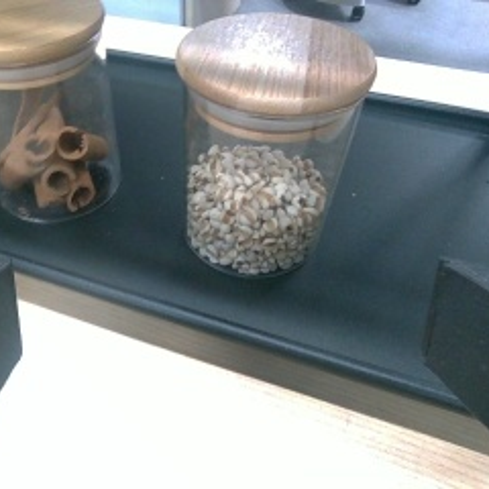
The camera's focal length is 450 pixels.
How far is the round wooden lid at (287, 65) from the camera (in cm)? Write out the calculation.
True size: about 6.3 cm
Edge pixels: (178, 65), (375, 65)
Apparent size = 375 - 178 = 197 px
Distance = focal length * true size / apparent size = 450 * 6.3 / 197 = 14.4 cm
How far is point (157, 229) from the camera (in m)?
0.207
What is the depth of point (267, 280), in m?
0.187
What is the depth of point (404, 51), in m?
1.650
